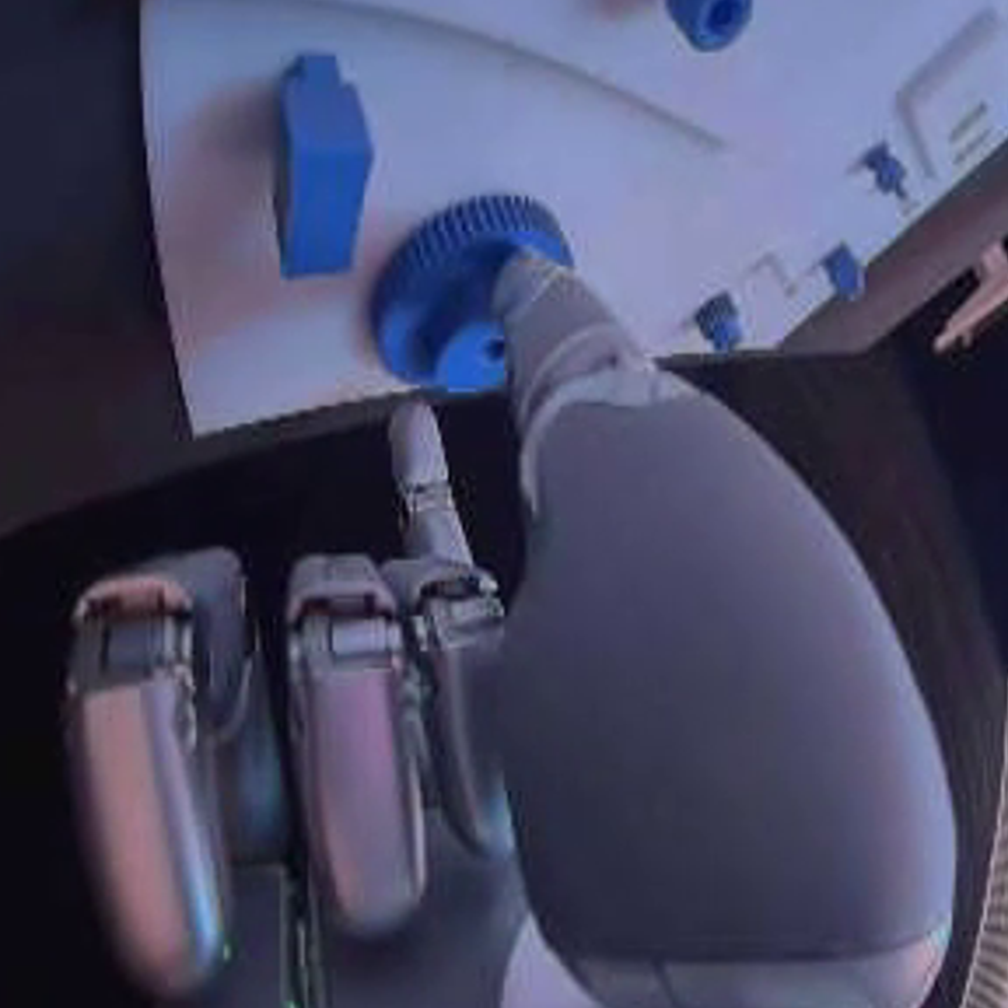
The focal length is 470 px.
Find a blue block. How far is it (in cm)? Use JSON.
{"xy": [323, 166], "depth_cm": 5.7}
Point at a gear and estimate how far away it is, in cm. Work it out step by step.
Position in the image: (446, 285)
Edge pixels: (409, 381), (517, 197)
Size in the image = sqrt((517 - 409)^2 + (381 - 197)^2) = 213 px
True size ≈ 5.3 cm
Depth = focal length * true size / size in the image = 470 * 5.3 / 213 = 11.7 cm
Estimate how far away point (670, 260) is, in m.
0.18
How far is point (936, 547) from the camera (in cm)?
145.1
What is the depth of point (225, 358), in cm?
10.8
